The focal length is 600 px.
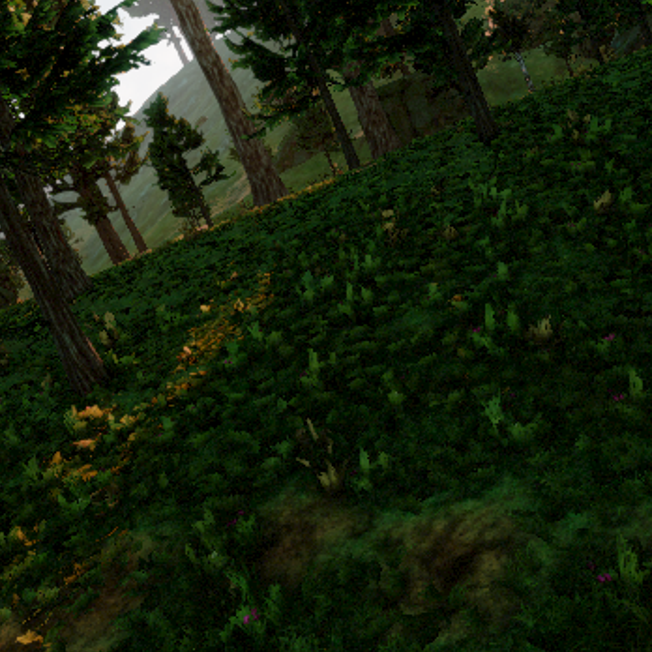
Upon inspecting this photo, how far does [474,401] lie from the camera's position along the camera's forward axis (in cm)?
681

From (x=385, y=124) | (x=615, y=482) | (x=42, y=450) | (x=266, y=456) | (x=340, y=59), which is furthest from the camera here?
(x=385, y=124)

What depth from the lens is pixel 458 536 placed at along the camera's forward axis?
520cm

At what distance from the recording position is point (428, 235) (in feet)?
34.6

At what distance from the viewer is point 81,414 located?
1002cm

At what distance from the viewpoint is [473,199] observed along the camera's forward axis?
11648mm

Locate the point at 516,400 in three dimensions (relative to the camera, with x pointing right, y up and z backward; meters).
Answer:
(2.05, -0.74, -6.60)

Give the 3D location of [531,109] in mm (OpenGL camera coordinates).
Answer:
(5489, 5829, -15167)

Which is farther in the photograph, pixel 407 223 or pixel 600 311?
pixel 407 223

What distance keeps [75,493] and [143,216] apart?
62.6 meters

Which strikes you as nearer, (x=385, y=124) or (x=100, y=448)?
(x=100, y=448)

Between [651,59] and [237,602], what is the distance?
17176 millimetres

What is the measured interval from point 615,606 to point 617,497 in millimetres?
1190

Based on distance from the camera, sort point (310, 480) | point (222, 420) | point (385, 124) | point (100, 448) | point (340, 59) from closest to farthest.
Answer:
point (310, 480)
point (222, 420)
point (100, 448)
point (340, 59)
point (385, 124)

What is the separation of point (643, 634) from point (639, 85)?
14232mm

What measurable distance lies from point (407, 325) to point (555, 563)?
461 cm

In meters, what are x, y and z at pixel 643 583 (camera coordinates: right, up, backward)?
(1.95, -1.53, -3.93)

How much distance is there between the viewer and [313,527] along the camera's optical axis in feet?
20.3

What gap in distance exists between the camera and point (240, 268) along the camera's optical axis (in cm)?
1475

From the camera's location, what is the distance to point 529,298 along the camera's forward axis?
8.06 m

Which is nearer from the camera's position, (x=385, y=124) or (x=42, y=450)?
(x=42, y=450)

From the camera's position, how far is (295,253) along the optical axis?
45.5 ft

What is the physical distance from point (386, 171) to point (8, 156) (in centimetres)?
899
